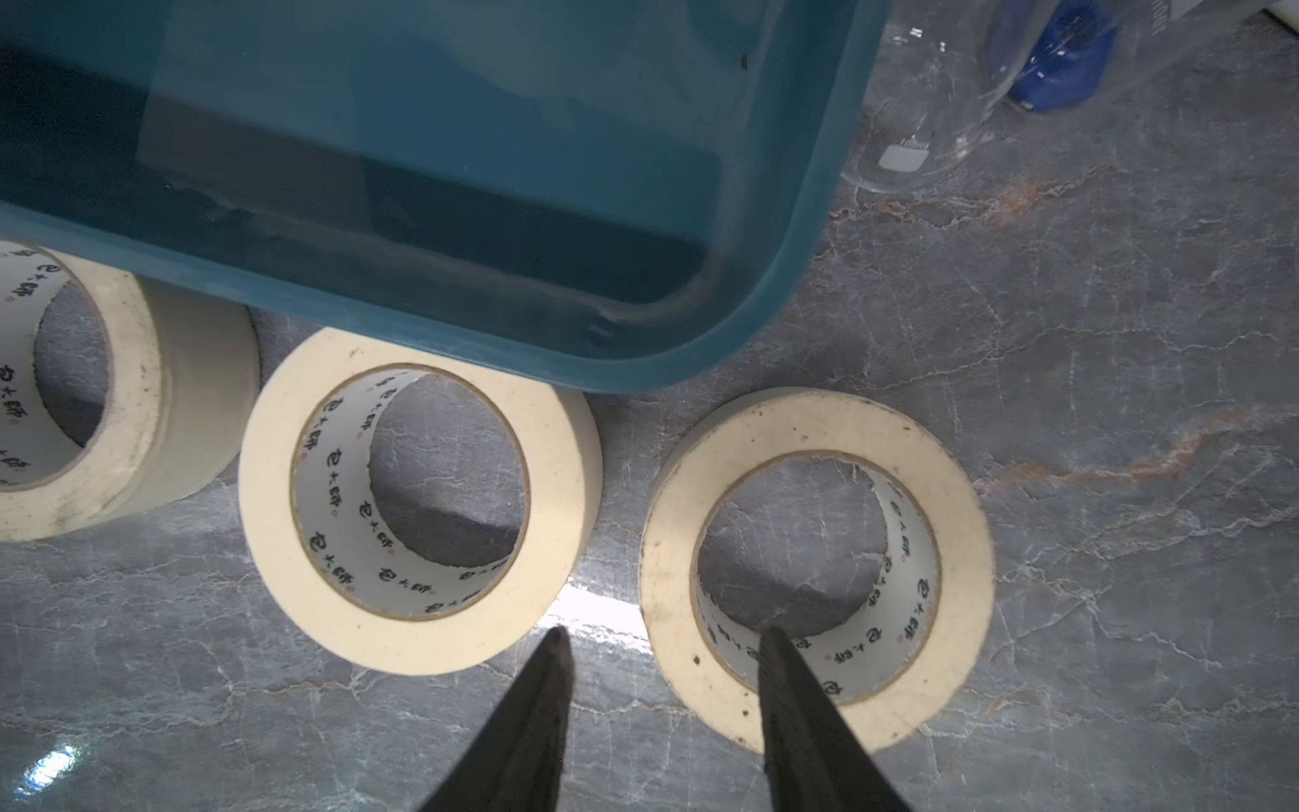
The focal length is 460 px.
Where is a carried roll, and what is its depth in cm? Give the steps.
Position in the image: (399, 613)
Opposite edges: (240, 469), (578, 557)
Span in the image = √((578 − 240)² + (557 − 469)²) = 349 px
True span ≈ 11.7 cm
Depth = focal length × true span / span in the image = 460 × 11.7 / 349 = 15.4 cm
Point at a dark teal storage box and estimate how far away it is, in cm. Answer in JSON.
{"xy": [534, 190], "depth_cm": 17.9}
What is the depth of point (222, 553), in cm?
19.2
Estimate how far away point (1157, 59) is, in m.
0.17
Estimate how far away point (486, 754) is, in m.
0.07
